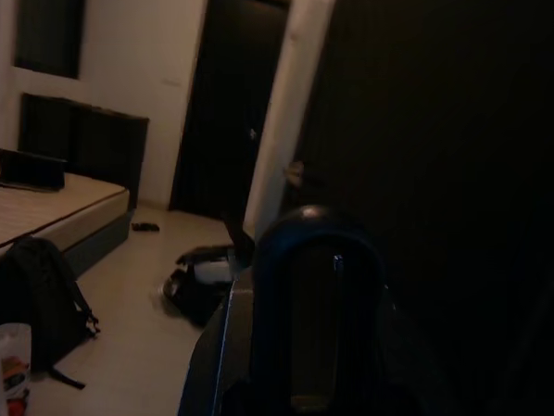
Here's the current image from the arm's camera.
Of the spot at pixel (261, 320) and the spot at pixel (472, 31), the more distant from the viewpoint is the spot at pixel (472, 31).
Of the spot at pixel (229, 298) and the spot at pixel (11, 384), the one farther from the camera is the spot at pixel (11, 384).
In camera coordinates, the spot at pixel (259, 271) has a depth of 3 inches.
